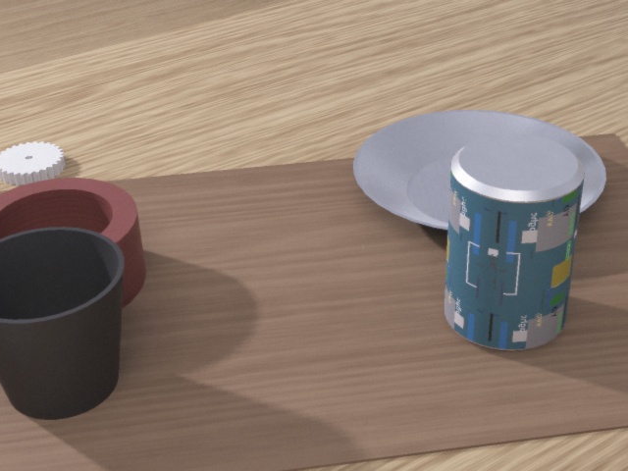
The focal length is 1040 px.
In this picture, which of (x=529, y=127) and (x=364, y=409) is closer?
(x=364, y=409)

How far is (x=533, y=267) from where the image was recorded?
0.571m

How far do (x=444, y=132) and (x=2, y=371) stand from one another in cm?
40.1

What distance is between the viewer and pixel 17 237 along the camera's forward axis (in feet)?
1.929

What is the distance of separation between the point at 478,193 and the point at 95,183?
27.2 centimetres

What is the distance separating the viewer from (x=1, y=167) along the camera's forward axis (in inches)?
31.47

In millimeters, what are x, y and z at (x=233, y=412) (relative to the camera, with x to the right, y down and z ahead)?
(-45, 98, 573)

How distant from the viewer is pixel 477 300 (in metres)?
0.593

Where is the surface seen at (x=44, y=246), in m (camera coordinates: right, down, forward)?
(-0.154, 0.006, 0.595)

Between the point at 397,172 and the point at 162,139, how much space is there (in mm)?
205

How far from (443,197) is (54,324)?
12.83 inches

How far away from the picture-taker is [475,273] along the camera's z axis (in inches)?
22.99

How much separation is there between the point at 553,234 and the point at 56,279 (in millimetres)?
284

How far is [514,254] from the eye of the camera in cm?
56.6

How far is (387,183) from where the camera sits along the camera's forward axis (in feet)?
2.484

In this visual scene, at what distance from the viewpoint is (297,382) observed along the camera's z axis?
59.3 centimetres

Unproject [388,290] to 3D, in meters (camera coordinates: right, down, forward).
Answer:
(0.048, 0.036, 0.663)

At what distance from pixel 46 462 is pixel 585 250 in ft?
1.219

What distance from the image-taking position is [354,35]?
1.025m
